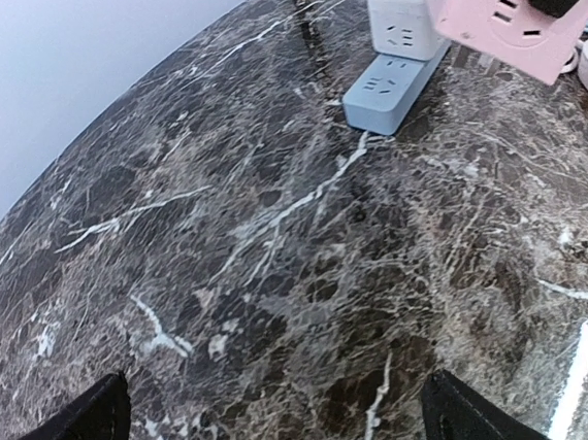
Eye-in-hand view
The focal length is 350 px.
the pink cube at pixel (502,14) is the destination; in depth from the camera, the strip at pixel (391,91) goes closer
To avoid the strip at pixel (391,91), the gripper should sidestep left.
